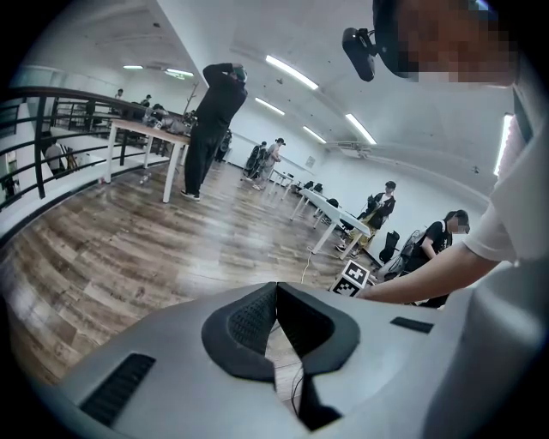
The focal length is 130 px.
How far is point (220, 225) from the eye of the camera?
57.46 inches

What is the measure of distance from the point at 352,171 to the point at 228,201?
5.018 meters

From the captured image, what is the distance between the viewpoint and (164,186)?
152.7cm

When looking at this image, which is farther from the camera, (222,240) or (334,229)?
(334,229)

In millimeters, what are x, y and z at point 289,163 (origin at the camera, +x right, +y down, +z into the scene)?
(717, -2757, 6154)

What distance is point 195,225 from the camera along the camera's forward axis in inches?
48.50

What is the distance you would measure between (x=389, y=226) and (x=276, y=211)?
3193 millimetres

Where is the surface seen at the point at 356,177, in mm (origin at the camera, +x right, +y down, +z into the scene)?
(3165, -1584, 4455)

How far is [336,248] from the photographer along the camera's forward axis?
8.706 ft

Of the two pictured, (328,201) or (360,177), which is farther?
(360,177)

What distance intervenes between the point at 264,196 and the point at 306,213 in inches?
62.22

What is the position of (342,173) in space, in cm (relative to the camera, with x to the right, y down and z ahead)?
(293.8, -195.6, 511.0)

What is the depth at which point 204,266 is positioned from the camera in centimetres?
89.9

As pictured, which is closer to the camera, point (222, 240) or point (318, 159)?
point (222, 240)

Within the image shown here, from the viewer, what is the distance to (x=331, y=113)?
3.572 meters

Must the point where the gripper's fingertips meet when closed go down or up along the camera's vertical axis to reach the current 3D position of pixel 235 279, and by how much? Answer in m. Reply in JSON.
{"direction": "down", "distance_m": 0.429}

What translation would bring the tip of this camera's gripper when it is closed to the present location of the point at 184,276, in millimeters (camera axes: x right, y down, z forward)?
(-624, 344, 628)

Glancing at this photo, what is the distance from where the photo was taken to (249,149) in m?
5.809

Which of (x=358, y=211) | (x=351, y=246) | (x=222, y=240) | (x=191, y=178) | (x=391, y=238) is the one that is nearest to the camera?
(x=222, y=240)

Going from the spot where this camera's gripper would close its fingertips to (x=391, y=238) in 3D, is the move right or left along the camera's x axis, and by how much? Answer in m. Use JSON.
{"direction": "right", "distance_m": 2.884}

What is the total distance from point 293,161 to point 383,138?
4017mm

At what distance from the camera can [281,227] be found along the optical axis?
227.3 centimetres

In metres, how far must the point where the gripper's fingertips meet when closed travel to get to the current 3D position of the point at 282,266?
1.333

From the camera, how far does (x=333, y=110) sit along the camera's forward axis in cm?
316.5

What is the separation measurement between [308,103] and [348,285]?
18.173ft

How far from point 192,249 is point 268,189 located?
4.187 meters

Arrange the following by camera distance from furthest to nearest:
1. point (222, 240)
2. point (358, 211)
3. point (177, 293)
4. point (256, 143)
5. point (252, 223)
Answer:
1. point (256, 143)
2. point (358, 211)
3. point (252, 223)
4. point (222, 240)
5. point (177, 293)
